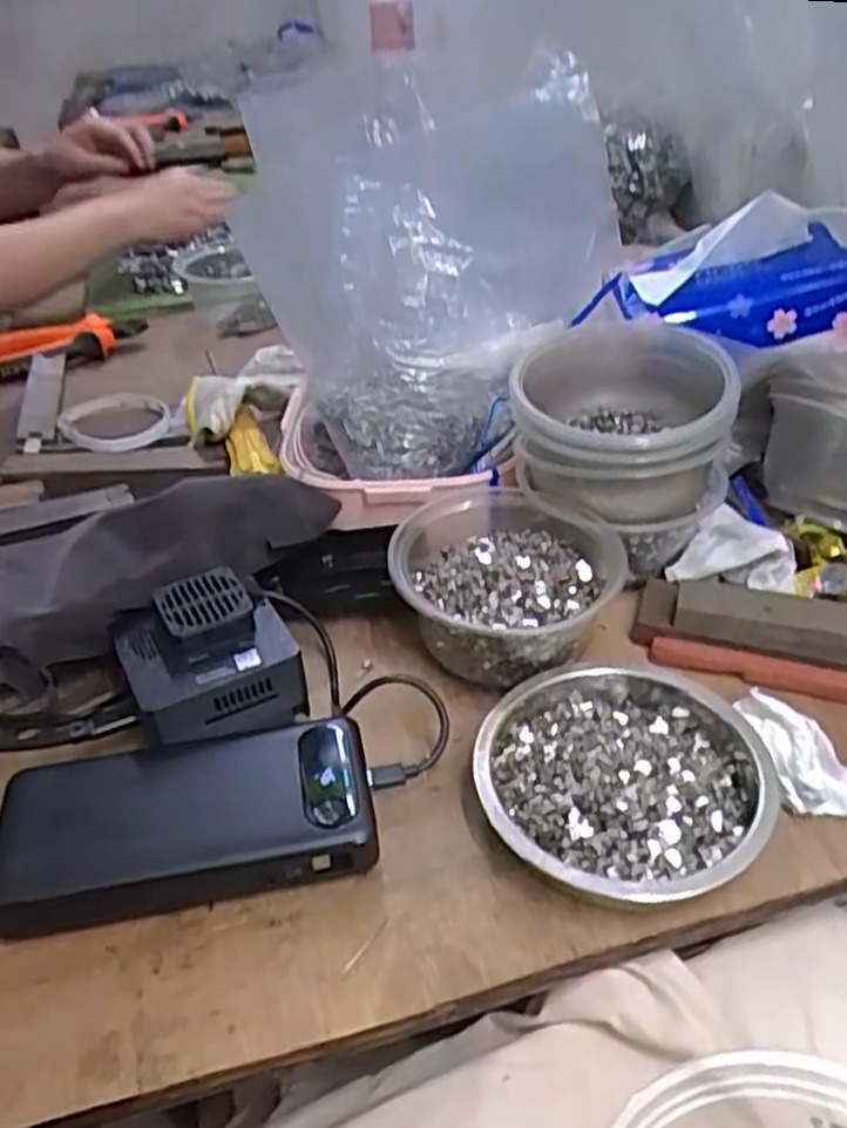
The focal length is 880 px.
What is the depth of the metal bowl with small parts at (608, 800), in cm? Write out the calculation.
Opposite edges: (474, 787), (780, 787)
Physical size ≈ 13.4 cm
Apparent size = 780 - 474 = 306 px
Depth = focal length * physical size / apparent size = 880 * 13.4 / 306 = 38.5 cm
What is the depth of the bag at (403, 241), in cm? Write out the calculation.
Opposite edges: (414, 53), (414, 477)
Physical size ≈ 25.4 cm
Apparent size = 477 - 53 = 424 px
Depth = focal length * physical size / apparent size = 880 * 25.4 / 424 = 52.7 cm
